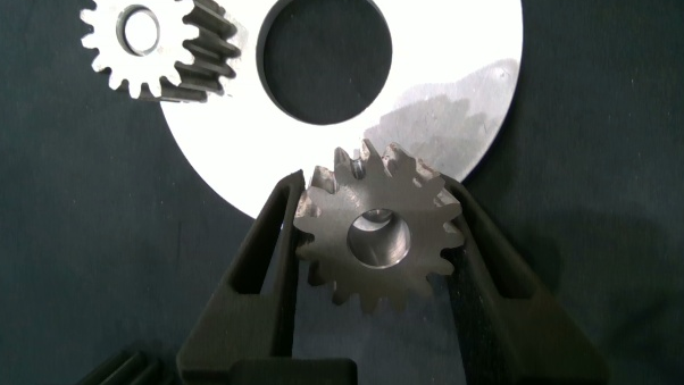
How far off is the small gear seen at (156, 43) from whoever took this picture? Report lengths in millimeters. 111 millimeters
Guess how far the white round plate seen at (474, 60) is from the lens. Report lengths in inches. 5.1 inches
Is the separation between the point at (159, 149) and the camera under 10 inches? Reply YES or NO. YES
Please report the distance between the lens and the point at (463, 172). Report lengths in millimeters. 136 millimeters
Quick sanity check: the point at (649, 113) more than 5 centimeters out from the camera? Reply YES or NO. YES
